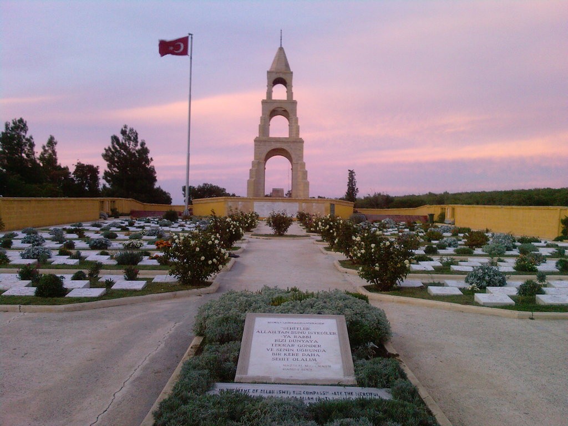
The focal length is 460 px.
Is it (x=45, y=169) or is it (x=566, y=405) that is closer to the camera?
(x=566, y=405)

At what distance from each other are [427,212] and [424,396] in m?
33.2

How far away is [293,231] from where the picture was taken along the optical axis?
2392cm

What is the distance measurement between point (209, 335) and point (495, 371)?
2.98m

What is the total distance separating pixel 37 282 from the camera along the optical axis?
26.7 feet

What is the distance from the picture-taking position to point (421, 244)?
1639 centimetres

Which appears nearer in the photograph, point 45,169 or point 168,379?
point 168,379

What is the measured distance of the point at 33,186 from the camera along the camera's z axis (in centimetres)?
3016

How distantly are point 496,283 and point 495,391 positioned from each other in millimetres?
4840

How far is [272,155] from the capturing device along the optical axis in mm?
39844

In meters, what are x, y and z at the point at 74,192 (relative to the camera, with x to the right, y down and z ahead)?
(-18.01, -1.74, 39.31)

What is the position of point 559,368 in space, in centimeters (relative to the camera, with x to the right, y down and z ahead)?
(286, 161, 477)

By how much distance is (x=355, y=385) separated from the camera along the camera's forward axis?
3.92 metres

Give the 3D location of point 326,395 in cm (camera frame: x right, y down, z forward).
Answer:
(34, 147, 368)

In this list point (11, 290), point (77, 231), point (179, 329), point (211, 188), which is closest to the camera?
point (179, 329)

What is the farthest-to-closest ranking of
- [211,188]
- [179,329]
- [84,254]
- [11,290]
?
[211,188]
[84,254]
[11,290]
[179,329]

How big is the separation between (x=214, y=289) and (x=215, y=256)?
2.10 feet

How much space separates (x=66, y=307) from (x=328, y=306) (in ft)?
13.4

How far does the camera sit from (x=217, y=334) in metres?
4.95

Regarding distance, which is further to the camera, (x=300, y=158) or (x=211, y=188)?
(x=211, y=188)

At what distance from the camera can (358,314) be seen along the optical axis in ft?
16.9

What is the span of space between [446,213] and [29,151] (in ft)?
106

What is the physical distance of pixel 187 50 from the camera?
90.9 feet
